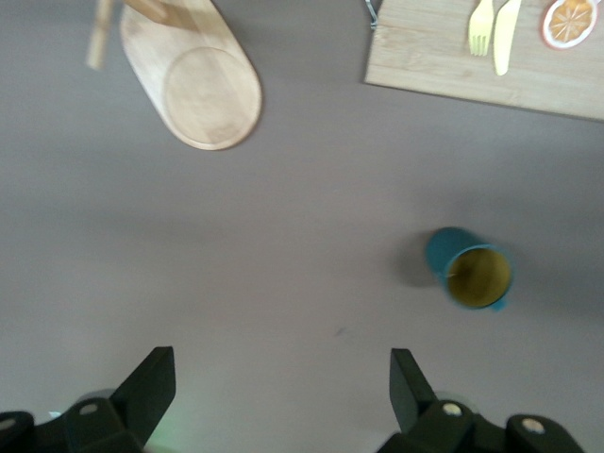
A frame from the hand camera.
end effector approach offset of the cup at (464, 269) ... 353 millimeters
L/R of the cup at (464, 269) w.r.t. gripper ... right
